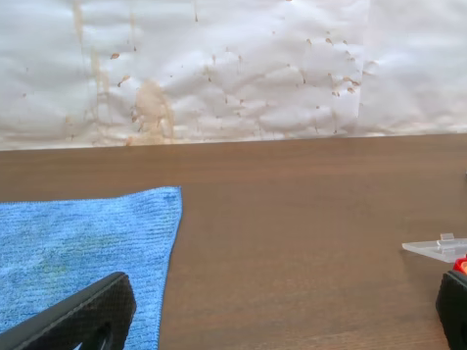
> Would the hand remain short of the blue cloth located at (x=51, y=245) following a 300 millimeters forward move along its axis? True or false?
False
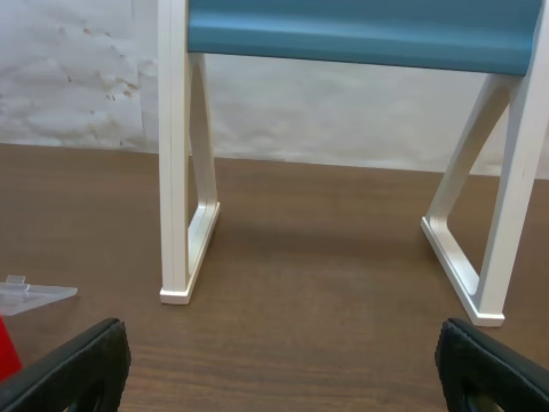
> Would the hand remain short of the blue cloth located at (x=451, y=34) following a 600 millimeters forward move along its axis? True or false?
False
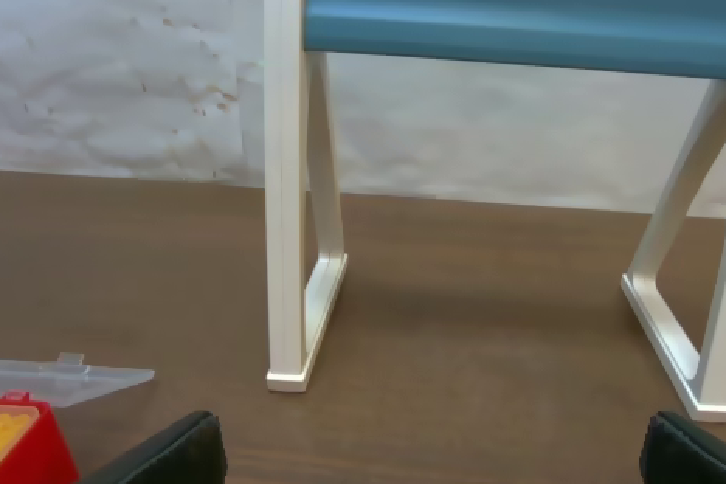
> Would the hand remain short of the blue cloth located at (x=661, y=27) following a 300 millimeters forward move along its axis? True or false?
False
